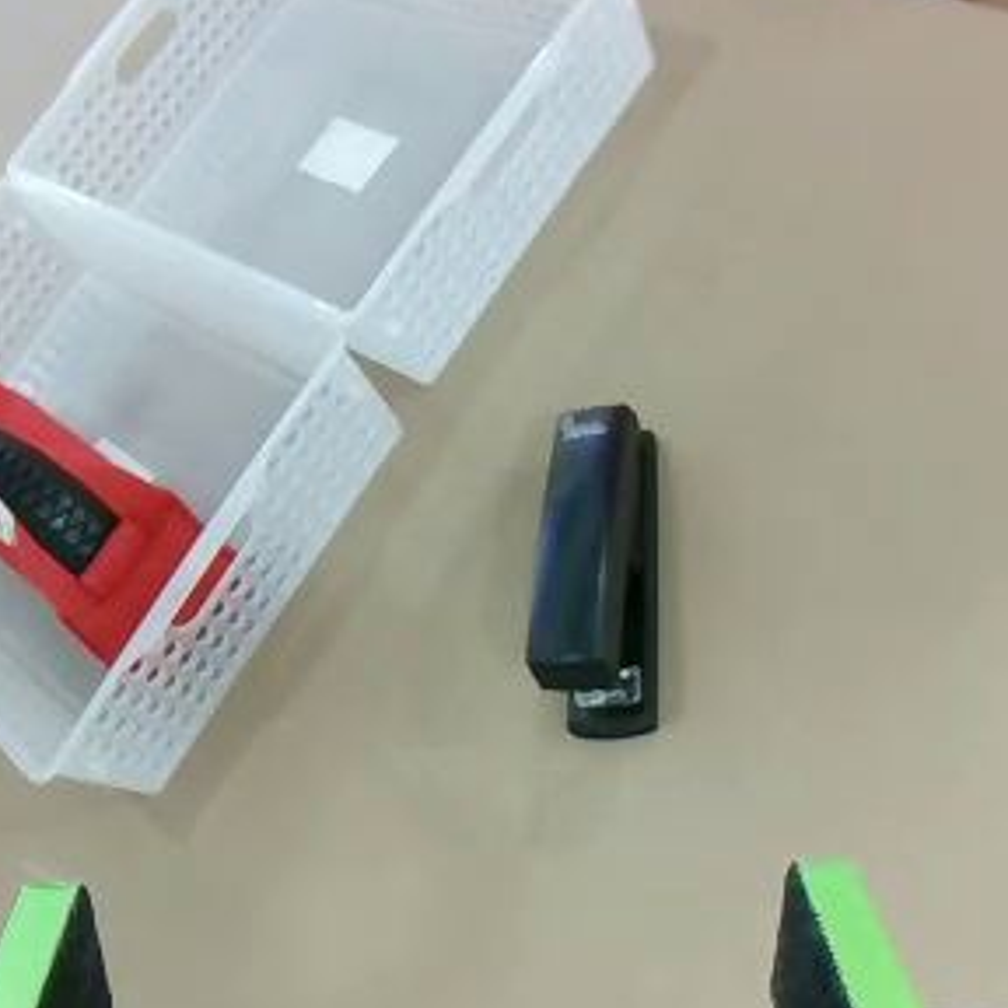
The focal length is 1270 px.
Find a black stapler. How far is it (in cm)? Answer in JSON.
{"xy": [596, 614], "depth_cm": 41.2}
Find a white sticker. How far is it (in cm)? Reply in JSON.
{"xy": [344, 152], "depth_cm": 63.5}
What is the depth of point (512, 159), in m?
0.515
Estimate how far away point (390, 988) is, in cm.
45.0
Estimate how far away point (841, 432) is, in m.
0.454
